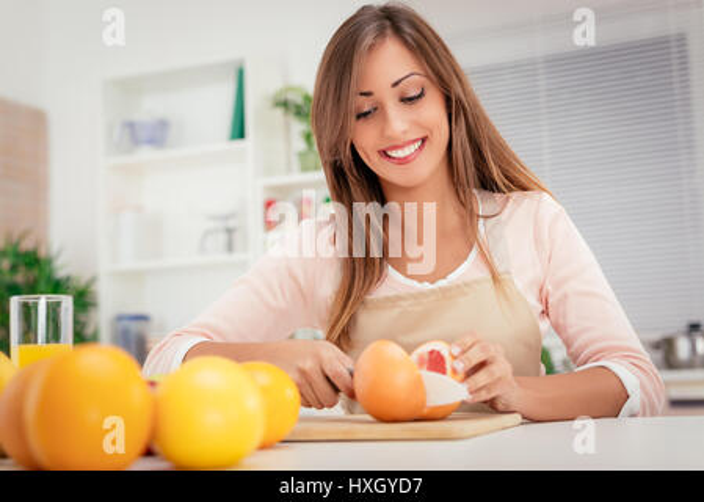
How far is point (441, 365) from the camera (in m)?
0.739
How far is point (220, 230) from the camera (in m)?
3.262
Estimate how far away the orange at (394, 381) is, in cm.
66.8
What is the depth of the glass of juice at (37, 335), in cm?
75.9
